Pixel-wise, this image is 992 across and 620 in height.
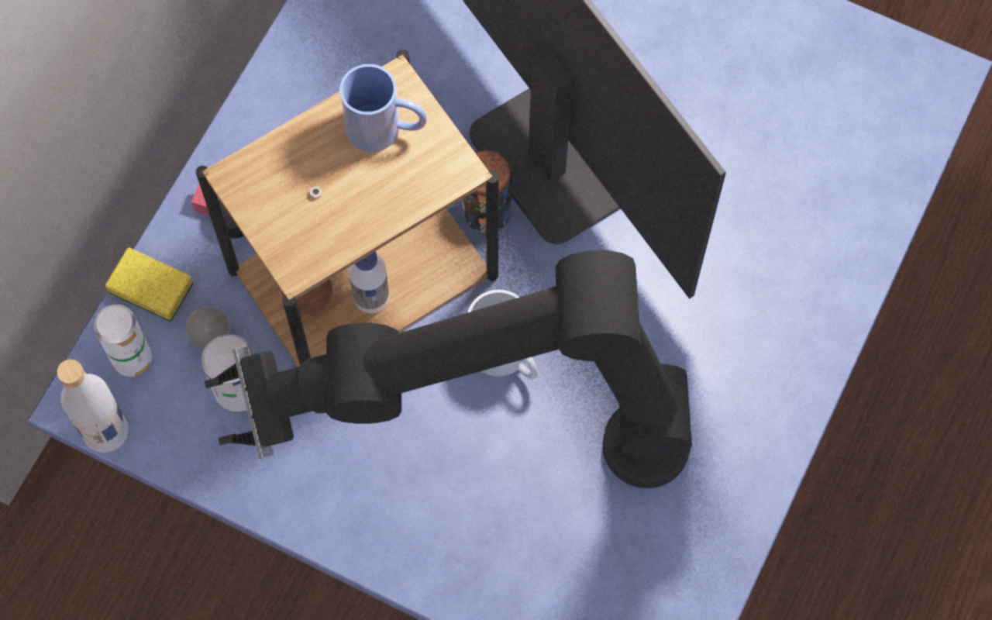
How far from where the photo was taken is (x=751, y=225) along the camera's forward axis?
8.713ft

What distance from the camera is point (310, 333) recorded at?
2585 mm

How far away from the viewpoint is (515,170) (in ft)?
8.774

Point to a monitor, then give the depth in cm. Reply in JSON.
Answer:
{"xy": [596, 135], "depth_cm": 246.8}

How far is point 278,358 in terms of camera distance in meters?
2.584

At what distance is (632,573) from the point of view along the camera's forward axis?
247.8 cm

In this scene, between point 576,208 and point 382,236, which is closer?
point 382,236

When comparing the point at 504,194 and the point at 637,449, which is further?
the point at 504,194

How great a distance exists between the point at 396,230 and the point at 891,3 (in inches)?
64.05

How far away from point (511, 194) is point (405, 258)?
0.172 meters

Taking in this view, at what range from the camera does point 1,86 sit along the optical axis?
2565 millimetres

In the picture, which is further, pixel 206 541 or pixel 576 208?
pixel 206 541

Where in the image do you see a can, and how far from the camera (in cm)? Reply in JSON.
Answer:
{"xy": [122, 340], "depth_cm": 245.3}

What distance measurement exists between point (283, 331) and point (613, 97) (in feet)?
1.870

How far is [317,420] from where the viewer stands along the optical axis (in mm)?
2553

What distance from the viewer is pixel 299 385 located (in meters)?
2.247

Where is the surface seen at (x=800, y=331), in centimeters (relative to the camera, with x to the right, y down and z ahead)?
(40.6, 2.8, 260.0)

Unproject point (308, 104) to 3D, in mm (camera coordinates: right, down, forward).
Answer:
(-263, -288, 2722)

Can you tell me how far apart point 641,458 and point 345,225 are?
0.494 meters
